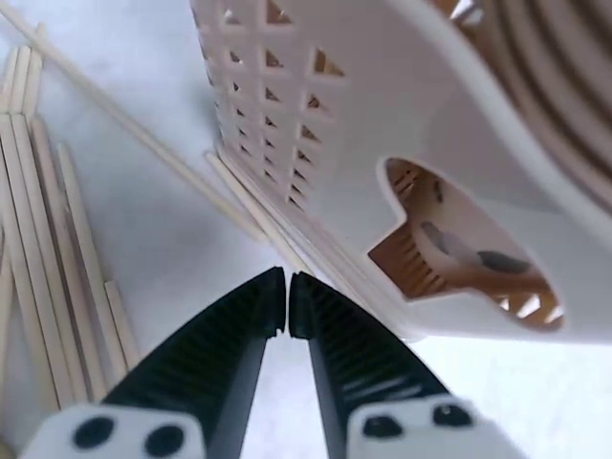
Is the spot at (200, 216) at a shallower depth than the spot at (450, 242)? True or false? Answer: false
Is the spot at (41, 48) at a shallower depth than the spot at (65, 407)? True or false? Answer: false
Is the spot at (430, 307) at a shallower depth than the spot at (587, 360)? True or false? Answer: true
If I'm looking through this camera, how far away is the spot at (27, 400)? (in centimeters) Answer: 17.7
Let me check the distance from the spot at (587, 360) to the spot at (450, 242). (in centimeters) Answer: 15.4
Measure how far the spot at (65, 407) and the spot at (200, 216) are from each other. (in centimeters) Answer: 9.7
